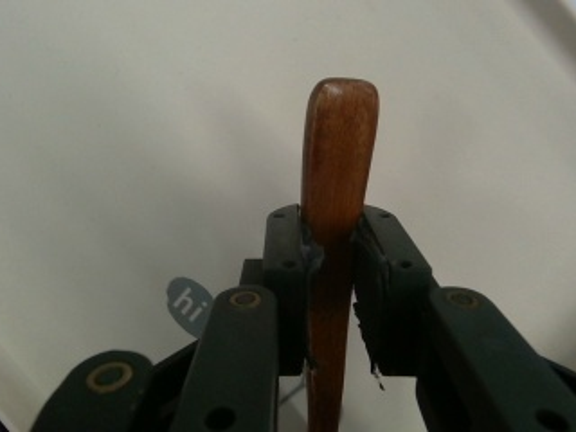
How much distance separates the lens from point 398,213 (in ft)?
0.510

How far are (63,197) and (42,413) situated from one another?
136 millimetres

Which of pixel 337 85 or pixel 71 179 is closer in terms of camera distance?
pixel 337 85

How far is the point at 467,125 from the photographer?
0.151 metres

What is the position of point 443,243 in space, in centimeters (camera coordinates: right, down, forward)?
(6.2, 1.1, 15.4)

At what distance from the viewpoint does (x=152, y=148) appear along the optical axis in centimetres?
16.2

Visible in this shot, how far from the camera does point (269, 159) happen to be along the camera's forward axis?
0.519 ft

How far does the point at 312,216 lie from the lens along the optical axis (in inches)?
3.71

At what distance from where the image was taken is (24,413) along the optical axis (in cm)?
16.5

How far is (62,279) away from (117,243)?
0.030 meters

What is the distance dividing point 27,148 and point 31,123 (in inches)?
0.42

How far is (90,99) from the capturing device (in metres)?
0.163

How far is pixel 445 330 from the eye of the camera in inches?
2.49

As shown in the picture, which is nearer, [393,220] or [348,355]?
[393,220]

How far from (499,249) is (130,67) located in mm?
166

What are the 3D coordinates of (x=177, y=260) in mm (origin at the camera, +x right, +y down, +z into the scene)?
(-46, 18, 163)

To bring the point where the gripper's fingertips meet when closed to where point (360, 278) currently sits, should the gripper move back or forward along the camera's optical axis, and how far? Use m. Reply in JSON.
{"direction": "back", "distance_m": 0.022}

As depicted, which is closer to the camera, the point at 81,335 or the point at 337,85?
the point at 337,85

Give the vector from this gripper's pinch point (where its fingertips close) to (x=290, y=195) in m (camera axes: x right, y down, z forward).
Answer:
(-0.010, -0.015, 0.046)

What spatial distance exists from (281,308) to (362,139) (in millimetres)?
41

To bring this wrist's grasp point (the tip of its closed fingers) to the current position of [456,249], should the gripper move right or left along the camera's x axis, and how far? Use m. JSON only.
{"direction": "right", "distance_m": 0.056}

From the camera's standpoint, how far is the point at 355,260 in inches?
3.73

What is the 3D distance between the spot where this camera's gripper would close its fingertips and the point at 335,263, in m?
0.016

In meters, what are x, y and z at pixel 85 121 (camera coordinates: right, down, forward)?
(-0.084, -0.039, 0.164)

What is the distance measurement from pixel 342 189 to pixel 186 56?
104mm
